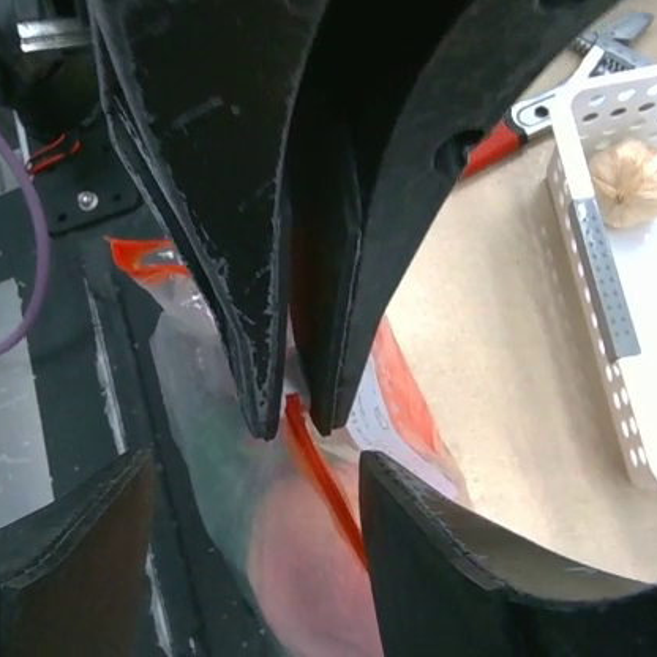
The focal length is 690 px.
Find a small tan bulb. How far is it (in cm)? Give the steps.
Position in the image: (634, 182)
Opposite edges: (622, 141), (649, 222)
Size in pixels = sqrt((649 - 622)**2 + (222 - 141)**2) = 85 px
Actual size ~ 4.7 cm
Depth = focal length * actual size / size in pixels = 690 * 4.7 / 85 = 38.2 cm
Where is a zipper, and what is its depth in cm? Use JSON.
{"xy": [326, 480], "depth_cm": 15.7}
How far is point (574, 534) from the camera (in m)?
0.362
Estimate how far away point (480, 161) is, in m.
0.426
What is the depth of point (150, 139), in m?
0.083
